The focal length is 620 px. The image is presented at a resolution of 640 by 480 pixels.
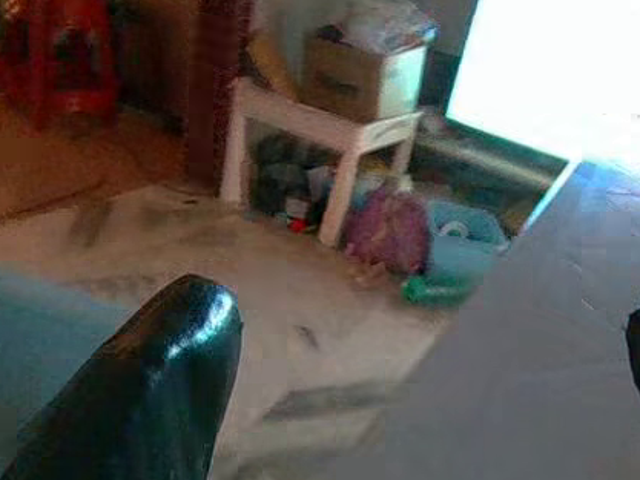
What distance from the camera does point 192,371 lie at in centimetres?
8.2

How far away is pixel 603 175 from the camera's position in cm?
59.2

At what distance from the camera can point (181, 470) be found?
0.078 meters

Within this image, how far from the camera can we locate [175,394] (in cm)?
7.7

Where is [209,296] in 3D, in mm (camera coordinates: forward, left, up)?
(99, 17, -9)

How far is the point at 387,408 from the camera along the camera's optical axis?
213mm

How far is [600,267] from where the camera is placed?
37.1 centimetres

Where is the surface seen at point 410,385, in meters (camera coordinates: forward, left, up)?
(0.226, -0.034, -0.054)

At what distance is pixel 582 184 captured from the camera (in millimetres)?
544

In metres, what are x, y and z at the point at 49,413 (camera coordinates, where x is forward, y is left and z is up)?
(0.069, 0.029, -0.019)

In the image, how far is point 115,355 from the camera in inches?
3.02

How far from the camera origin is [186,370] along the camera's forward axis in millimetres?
81
